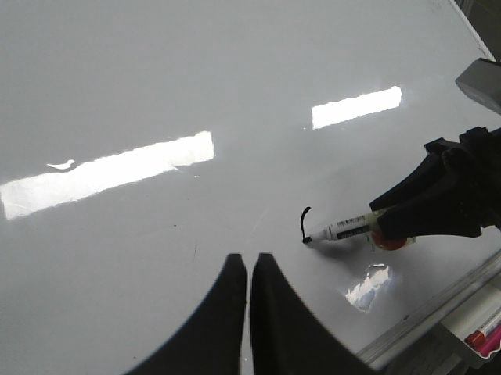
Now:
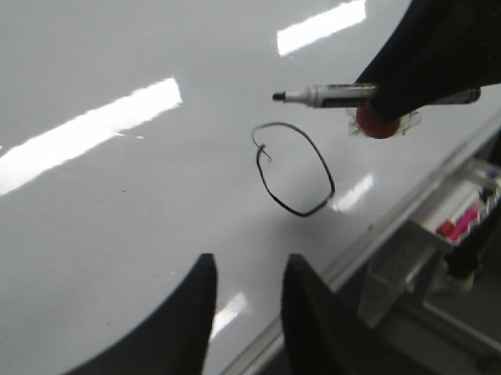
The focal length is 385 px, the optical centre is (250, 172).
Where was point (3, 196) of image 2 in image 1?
[64, 205]
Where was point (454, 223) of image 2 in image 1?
[485, 334]
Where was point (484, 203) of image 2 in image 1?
out of view
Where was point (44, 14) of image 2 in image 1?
[137, 53]
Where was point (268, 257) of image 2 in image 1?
hidden
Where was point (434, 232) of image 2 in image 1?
[462, 341]
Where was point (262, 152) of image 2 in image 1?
[307, 215]
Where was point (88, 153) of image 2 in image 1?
[148, 182]
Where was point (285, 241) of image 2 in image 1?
[318, 310]
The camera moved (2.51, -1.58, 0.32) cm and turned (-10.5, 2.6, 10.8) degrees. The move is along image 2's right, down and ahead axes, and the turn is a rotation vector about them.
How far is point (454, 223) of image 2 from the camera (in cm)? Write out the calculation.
In image 1: (485, 334)
Lens distortion: small
Corrected for the turn = (485, 334) rotated by (10.5, -2.6, -10.8) degrees = (469, 212)
Disparity in x = 469 - 454 = 15 px
Pixels from centre = 469 - 250 = 219 px
Depth = (focal length * move right - pixels from centre * move ahead) / disparity = (385 * 2.51 - 219 * 0.32) / 15 = (966.35 - 70.08) / 15 = 896.27 / 15 = 59.8 cm
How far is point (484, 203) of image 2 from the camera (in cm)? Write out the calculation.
In image 1: out of view, so can't triangulate
Depth by eye ≈ 65.3 cm
